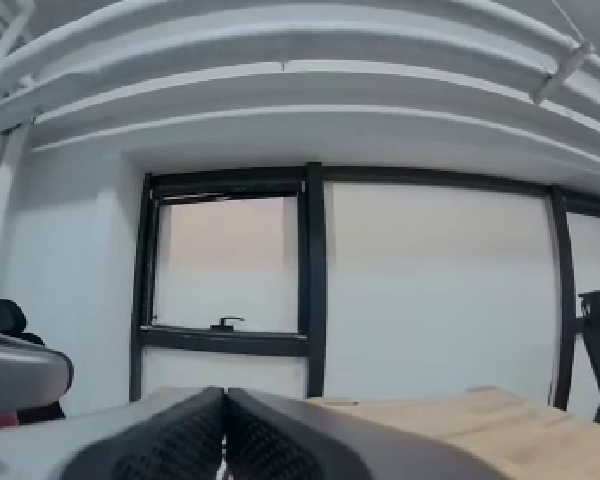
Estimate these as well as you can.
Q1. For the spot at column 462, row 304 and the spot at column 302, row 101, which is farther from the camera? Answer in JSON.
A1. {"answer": "spot at column 462, row 304"}

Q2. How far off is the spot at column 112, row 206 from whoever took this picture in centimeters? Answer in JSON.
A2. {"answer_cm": 100.4}

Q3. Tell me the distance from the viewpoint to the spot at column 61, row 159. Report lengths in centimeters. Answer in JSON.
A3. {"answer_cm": 103.2}

